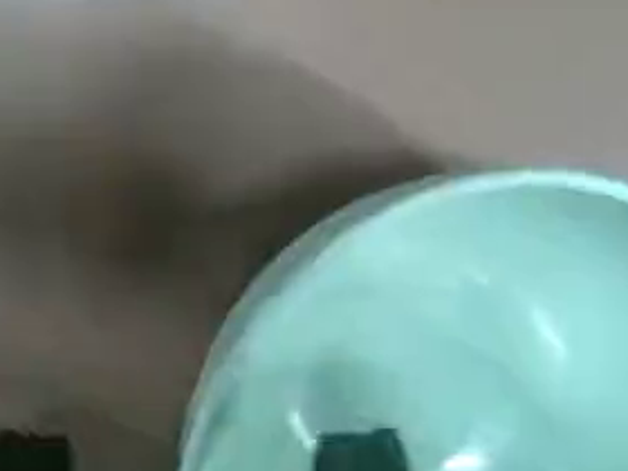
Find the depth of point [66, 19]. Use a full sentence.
Point [66, 19] lies at roughly 175 mm from the camera.
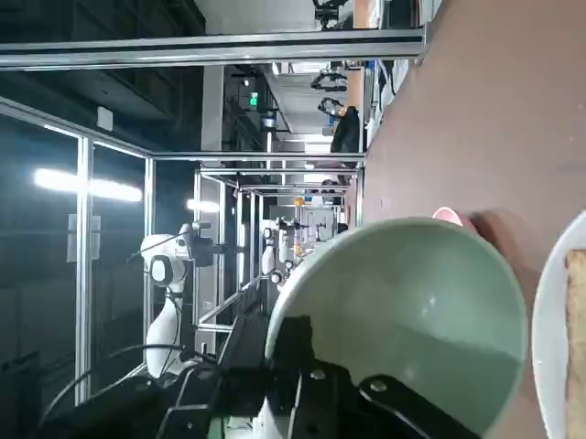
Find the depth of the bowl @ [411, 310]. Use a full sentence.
The bowl @ [411, 310] lies at roughly 181 mm from the camera.
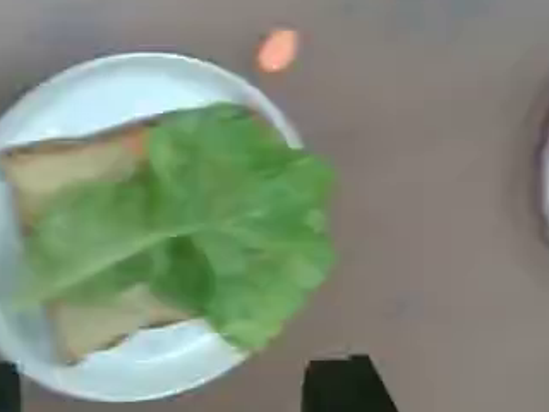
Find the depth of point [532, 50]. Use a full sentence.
Point [532, 50] lies at roughly 422 mm from the camera.
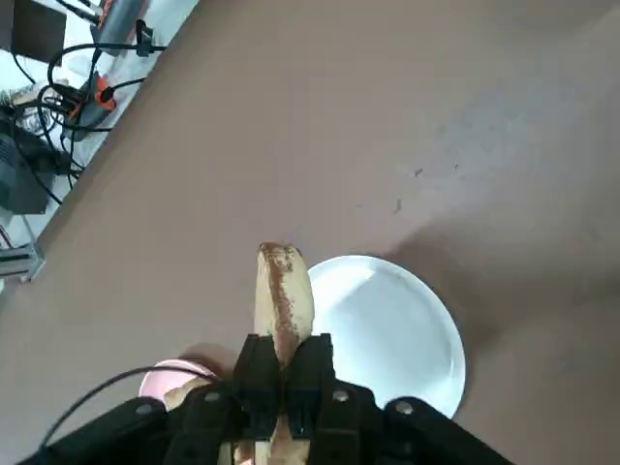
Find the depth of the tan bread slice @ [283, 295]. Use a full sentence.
The tan bread slice @ [283, 295] lies at roughly 138 mm from the camera.
